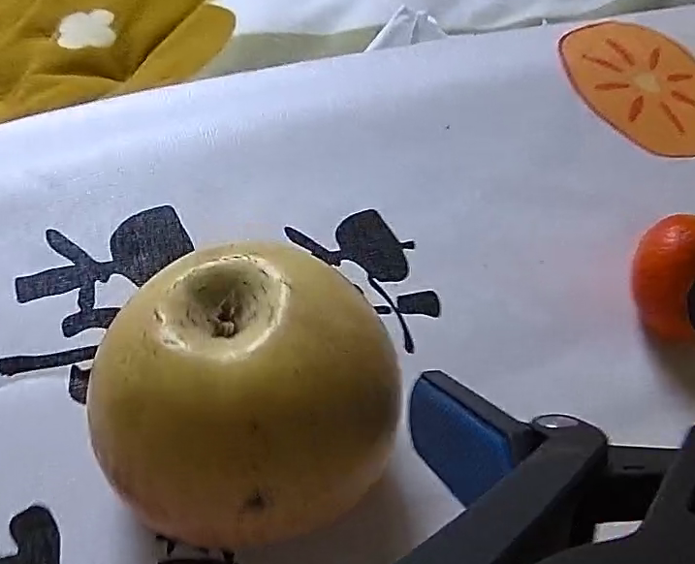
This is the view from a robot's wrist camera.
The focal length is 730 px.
[request] Find which of point (256, 257) and point (586, 141) lies farther from the camera.
[reply] That would be point (586, 141).
[request] Find which of point (458, 327) and point (495, 87) lies farther from the camera.
[reply] That would be point (495, 87).
[request] Find which of point (578, 360) and point (165, 297) lies farther from the camera.
[reply] That would be point (578, 360).
[request] For this image, determine the depth of point (581, 334). Roughly is fine.
[reply] I'd say 222 mm.
[request] What's the length of the vector from point (581, 334) to point (165, 297)? Roughly is fine.
[reply] Straight line: 137 mm.
[request] Judging from the image, how far is point (495, 87) from point (256, 257)? Roughly is fine.
[reply] Just about 169 mm.
